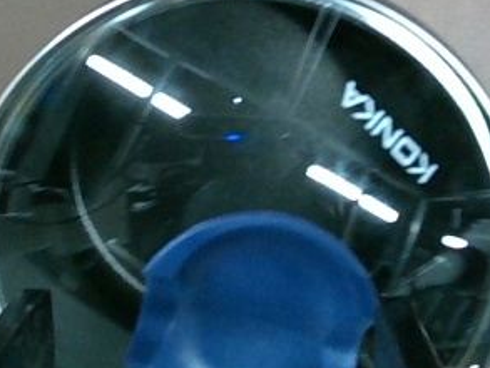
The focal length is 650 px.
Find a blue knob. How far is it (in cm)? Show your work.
Pixel: (253, 332)
Edges: (140, 306), (358, 360)
Apparent span = √((358 - 140)² + (360 - 306)²) = 225 px
Physical span ≈ 5.3 cm
Depth = focal length · physical span / apparent span = 650 · 5.3 / 225 = 15.3 cm
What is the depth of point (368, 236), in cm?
21.2
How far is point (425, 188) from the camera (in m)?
0.202
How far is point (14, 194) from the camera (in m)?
0.204
